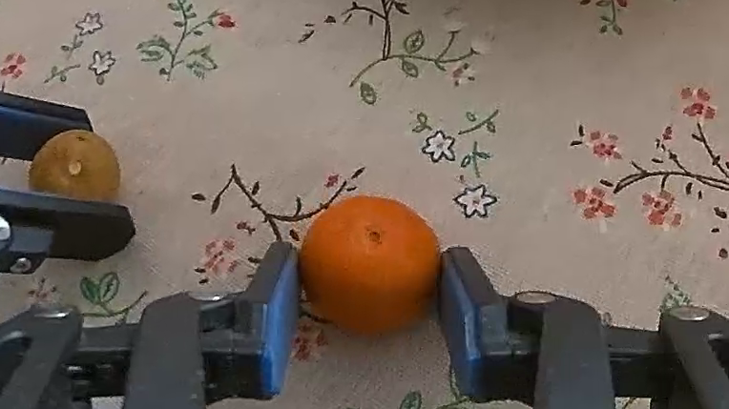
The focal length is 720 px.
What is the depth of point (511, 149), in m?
0.187
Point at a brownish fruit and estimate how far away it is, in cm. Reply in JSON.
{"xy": [74, 165], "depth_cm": 17.1}
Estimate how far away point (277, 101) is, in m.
0.203
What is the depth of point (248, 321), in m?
0.105
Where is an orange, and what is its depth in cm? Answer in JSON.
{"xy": [371, 263], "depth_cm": 13.5}
